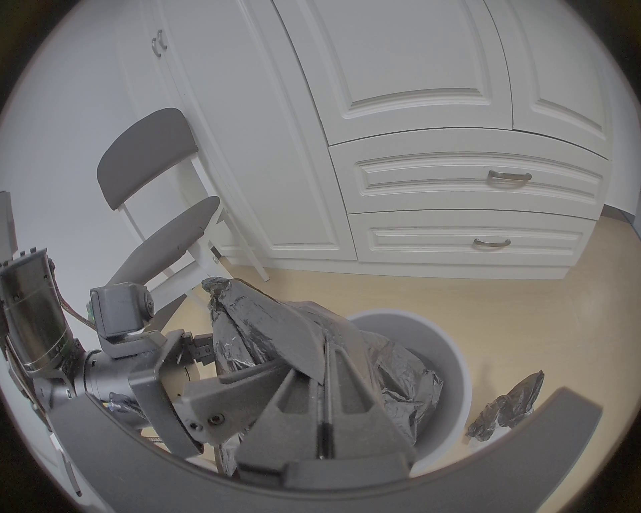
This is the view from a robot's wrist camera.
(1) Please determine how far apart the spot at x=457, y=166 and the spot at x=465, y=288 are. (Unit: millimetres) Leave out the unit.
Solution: 375
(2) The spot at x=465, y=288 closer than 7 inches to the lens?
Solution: No.
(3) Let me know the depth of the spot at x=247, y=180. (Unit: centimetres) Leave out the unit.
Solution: 49.3
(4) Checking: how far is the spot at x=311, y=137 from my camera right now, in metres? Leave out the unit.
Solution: 0.344
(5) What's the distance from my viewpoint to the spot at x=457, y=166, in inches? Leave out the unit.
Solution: 10.7
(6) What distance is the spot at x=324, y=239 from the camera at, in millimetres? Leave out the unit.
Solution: 559
